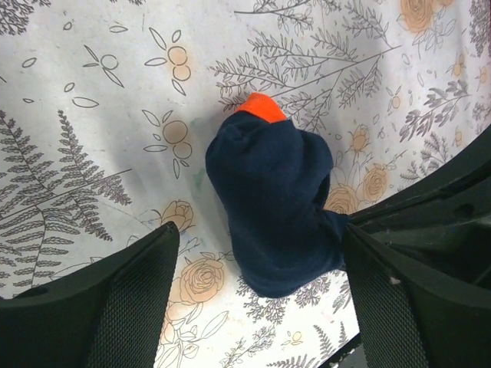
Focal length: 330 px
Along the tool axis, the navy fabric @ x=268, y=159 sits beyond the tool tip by 1.6 centimetres.
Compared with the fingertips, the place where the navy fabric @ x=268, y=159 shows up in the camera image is higher.
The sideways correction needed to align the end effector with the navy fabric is 0.3 centimetres right.
